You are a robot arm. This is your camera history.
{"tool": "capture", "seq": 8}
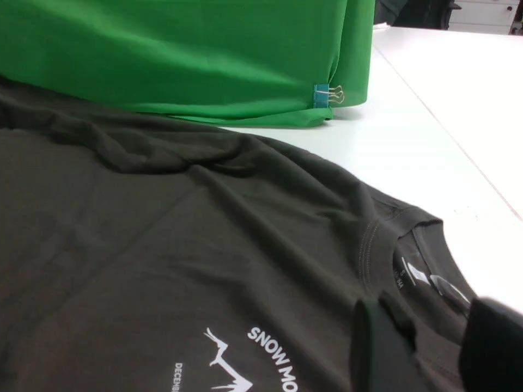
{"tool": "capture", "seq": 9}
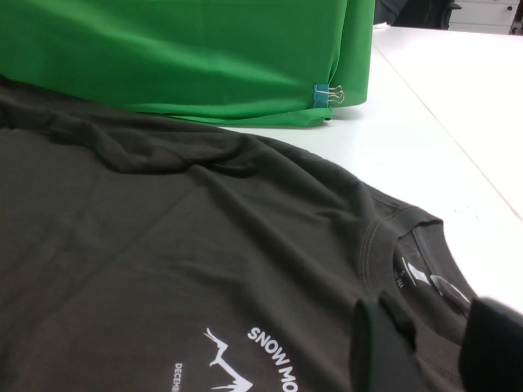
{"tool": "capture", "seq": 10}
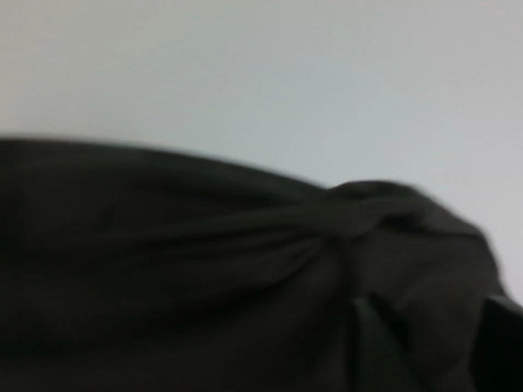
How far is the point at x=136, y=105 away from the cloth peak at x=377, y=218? 13.4 centimetres
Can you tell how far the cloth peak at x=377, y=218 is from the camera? 24.0 centimetres
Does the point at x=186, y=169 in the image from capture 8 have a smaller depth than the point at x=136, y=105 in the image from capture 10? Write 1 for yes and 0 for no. 0
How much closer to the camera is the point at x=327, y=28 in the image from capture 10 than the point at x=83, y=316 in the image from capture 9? 7.8 centimetres
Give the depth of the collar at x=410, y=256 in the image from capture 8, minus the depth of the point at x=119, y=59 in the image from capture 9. -16.8 centimetres
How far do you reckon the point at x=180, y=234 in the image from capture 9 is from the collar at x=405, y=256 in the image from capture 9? 17.9 centimetres
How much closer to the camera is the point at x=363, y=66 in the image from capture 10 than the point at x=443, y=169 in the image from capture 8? 27.0 centimetres
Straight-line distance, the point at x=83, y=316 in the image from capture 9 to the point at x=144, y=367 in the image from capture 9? 6.0 centimetres
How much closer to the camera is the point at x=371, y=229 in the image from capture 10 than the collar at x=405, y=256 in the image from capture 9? 14.6 centimetres
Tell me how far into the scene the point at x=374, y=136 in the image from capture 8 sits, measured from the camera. 57.8 centimetres
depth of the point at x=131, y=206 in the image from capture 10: 25.7 centimetres
